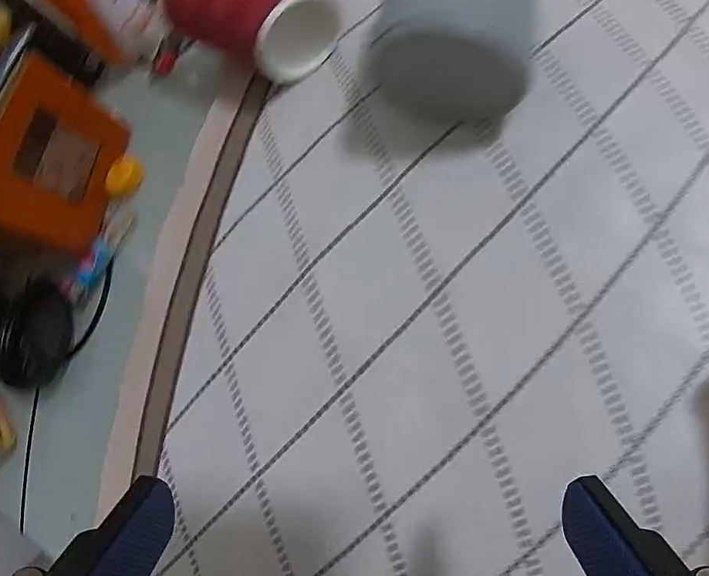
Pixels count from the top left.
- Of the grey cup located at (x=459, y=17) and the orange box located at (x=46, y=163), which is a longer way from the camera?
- The orange box.
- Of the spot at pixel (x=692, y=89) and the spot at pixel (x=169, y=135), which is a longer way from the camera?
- The spot at pixel (x=169, y=135).
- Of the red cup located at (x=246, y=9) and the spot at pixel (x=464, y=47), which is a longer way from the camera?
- The red cup located at (x=246, y=9).
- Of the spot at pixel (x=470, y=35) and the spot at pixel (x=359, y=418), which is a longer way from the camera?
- The spot at pixel (x=359, y=418).
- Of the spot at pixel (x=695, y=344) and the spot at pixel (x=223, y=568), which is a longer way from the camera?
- The spot at pixel (x=223, y=568).
